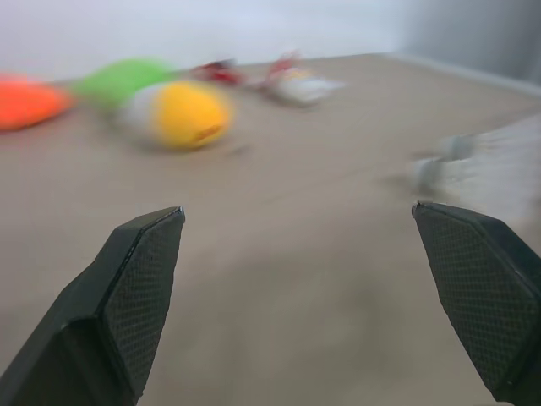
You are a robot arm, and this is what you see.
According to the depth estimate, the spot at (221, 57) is 57 centimetres from the camera.
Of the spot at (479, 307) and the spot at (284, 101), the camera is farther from the spot at (284, 101).
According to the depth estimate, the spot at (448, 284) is 8 centimetres from the camera.
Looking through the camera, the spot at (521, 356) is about 6 centimetres away.
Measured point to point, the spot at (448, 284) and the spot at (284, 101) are 45 centimetres apart.
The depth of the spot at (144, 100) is 29 centimetres.
